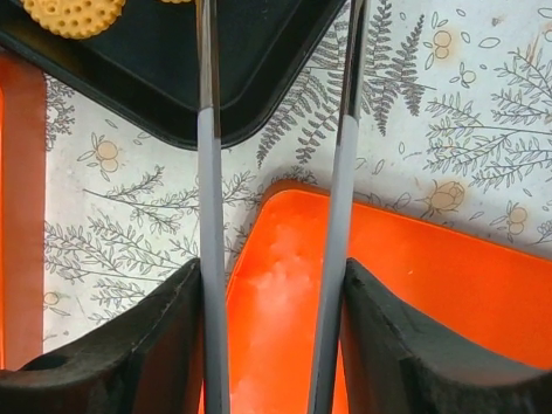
- point-to-point distance the surface at x=143, y=88–the surface at x=157, y=405: 19 cm
- deeper of the surface at x=480, y=230 and the surface at x=143, y=88: the surface at x=480, y=230
- estimated depth of the surface at x=259, y=295: 29 cm
- shallower of the surface at x=157, y=405 and the surface at x=209, y=267: the surface at x=157, y=405
- depth to the surface at x=99, y=202: 27 cm
- real distance the surface at x=480, y=230 to the surface at x=99, y=202: 21 cm
